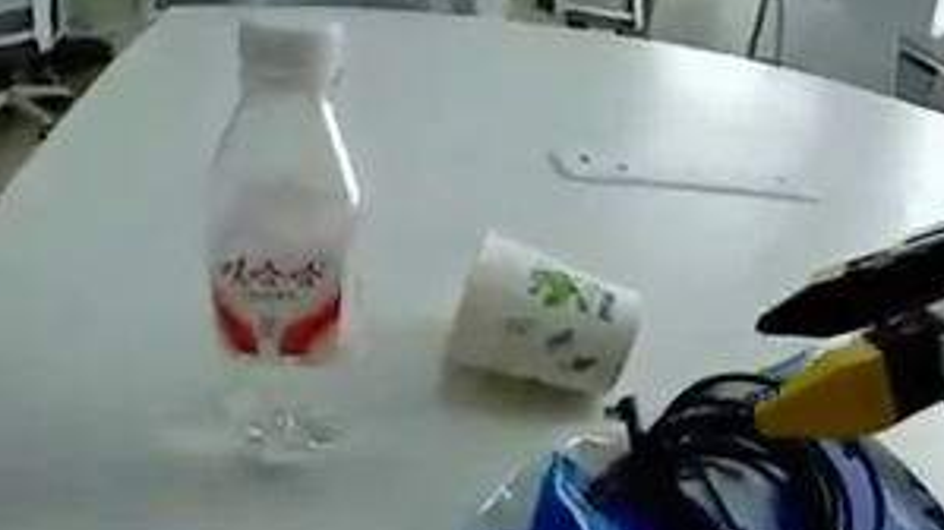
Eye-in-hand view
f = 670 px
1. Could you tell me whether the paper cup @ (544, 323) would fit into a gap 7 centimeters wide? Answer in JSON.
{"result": true}
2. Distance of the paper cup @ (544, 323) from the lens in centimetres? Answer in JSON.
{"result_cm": 29.4}
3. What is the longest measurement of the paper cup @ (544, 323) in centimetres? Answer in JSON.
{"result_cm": 8.0}
